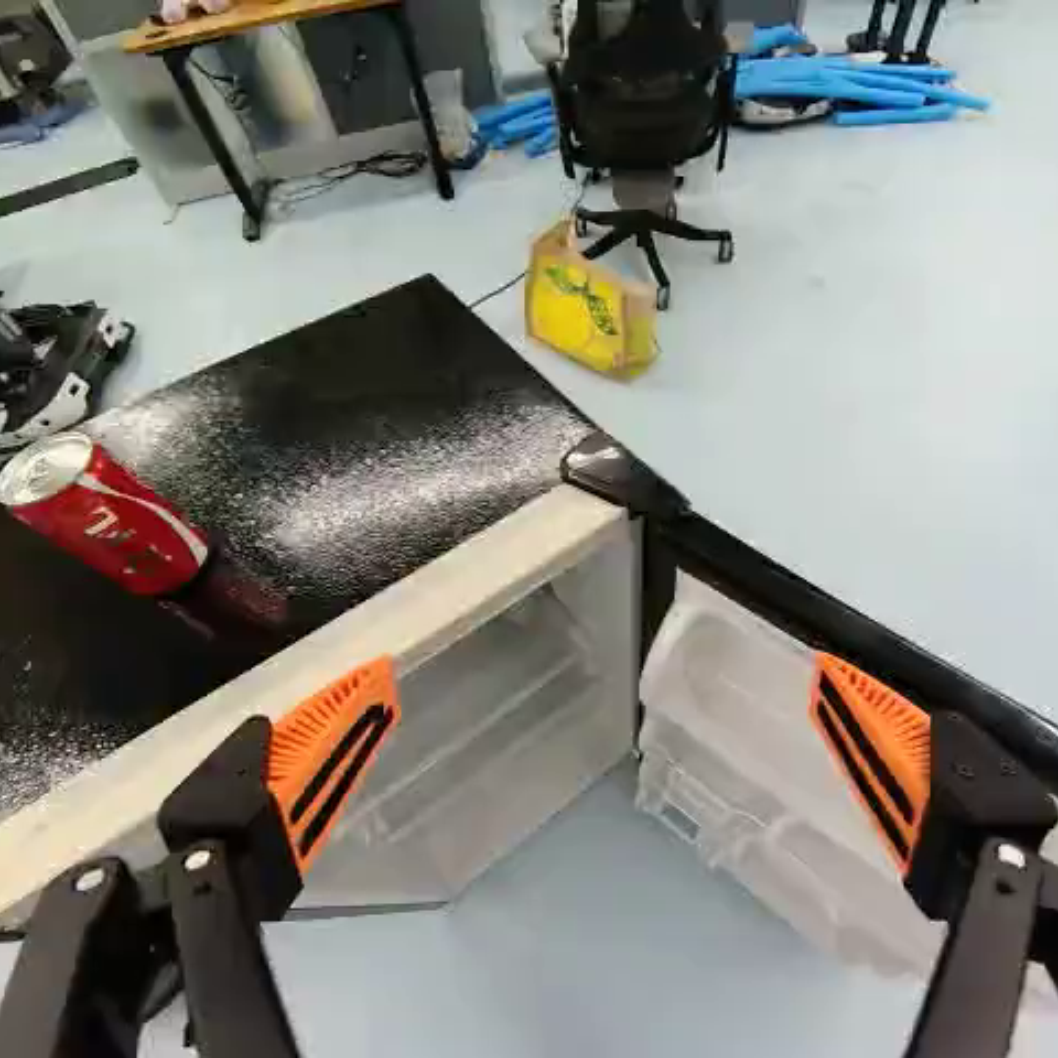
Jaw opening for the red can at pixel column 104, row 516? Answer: around 0.059 m
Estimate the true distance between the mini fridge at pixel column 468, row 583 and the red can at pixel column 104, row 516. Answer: around 0.211 m
